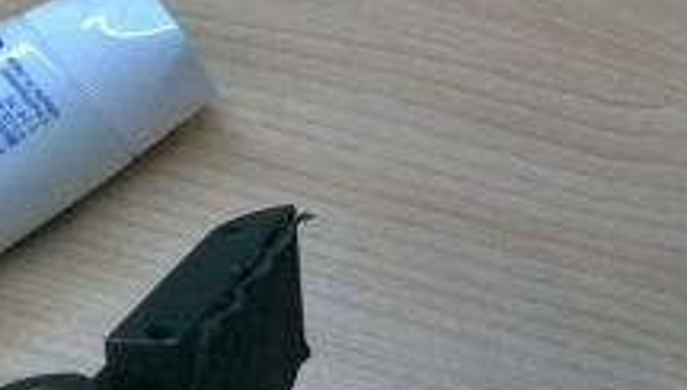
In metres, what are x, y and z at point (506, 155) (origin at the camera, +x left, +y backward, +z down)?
(-0.042, -0.173, -0.010)

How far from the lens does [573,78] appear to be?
7.32 inches

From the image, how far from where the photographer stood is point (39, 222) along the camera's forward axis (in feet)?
0.56

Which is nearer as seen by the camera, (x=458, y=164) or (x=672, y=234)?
(x=672, y=234)

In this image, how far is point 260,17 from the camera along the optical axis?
0.703ft

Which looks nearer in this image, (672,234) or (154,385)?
(154,385)

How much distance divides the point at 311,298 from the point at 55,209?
0.201ft

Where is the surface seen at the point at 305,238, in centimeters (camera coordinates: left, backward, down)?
(0.8, -16.7, 1.0)

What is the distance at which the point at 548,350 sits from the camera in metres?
0.14

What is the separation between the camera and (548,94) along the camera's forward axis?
0.602 ft

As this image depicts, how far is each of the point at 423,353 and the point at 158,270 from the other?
0.209 ft

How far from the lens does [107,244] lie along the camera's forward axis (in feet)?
0.57

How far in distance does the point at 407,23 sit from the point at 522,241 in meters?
0.08

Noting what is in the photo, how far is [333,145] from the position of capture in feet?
0.60

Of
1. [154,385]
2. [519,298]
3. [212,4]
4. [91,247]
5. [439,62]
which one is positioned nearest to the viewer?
[154,385]

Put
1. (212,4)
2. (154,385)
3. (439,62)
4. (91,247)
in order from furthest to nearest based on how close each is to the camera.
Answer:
(212,4) → (439,62) → (91,247) → (154,385)

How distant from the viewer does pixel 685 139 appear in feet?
0.56

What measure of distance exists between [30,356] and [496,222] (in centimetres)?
10.5

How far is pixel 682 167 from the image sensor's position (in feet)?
0.54

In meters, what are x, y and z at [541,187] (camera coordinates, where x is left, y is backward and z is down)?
(-0.049, -0.166, -0.002)

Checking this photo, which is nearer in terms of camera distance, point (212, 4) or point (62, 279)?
point (62, 279)

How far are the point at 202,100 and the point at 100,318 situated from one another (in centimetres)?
5.5
